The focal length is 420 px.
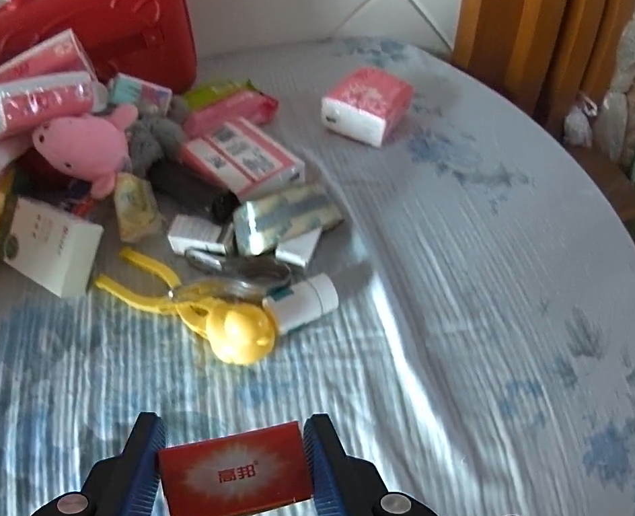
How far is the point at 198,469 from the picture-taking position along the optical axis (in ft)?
0.287

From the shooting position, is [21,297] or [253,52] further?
[253,52]

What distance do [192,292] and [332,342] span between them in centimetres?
13.2

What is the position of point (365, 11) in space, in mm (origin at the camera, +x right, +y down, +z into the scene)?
(119, -501, 731)

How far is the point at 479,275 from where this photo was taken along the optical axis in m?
0.422

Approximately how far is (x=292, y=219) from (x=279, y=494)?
0.302 meters

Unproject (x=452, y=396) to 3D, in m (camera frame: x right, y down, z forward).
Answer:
(0.121, 0.115, 0.332)

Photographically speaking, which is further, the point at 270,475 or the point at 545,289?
the point at 545,289

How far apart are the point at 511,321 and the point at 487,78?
64.8 cm

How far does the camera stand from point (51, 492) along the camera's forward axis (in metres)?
0.247

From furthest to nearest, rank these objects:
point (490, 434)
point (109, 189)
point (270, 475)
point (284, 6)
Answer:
point (284, 6)
point (109, 189)
point (490, 434)
point (270, 475)

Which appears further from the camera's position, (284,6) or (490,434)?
(284,6)

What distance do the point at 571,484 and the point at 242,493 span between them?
0.358 meters

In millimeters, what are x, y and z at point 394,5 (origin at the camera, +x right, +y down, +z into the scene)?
(182, -525, 731)

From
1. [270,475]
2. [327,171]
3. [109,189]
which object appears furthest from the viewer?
[327,171]

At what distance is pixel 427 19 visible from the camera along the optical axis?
77.4 cm

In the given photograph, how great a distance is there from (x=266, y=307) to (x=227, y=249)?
0.251ft

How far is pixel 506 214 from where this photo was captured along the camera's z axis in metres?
0.487

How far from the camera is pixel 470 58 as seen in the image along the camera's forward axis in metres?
0.756

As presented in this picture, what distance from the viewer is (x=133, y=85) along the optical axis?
45.7 centimetres

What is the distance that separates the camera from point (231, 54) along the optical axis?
0.711 metres

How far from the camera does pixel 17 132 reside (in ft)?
1.039

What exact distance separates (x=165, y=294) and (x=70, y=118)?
0.213 m
